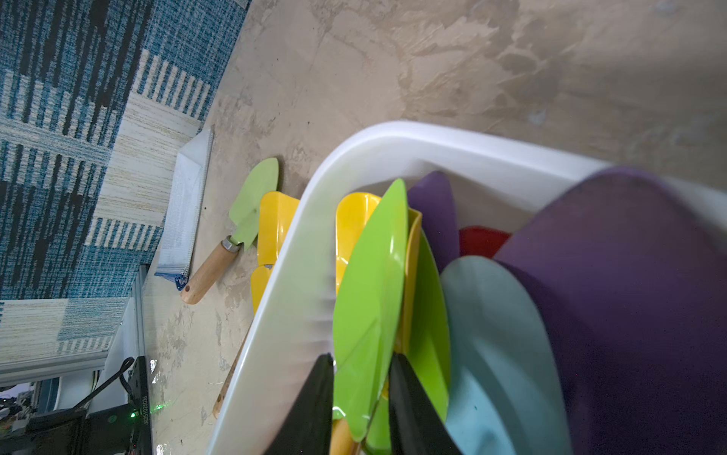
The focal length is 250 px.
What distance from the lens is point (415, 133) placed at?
93 mm

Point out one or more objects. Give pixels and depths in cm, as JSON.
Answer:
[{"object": "small green shovel", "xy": [251, 204], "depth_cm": 29.7}]

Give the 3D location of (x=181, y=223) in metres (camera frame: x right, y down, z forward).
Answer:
(-0.315, -0.003, 0.455)

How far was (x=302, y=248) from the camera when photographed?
0.14m

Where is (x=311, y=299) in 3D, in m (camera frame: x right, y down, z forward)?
(-0.028, 0.041, 0.152)

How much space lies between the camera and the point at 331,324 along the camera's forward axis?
166mm

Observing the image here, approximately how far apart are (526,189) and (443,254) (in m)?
0.04

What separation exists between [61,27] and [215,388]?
51.3 cm

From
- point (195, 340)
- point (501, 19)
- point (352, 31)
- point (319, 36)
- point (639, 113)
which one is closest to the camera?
point (639, 113)

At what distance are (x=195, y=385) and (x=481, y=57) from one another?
43.8 centimetres

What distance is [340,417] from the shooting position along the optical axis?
0.386ft

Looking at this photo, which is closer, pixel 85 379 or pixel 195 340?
pixel 195 340

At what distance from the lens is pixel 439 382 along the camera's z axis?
0.09 metres

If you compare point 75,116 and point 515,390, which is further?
point 75,116

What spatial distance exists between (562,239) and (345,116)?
0.625 ft

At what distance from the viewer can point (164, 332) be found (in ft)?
1.42

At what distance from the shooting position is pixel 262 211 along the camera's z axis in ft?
0.79

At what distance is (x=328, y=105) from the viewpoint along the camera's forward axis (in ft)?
0.79
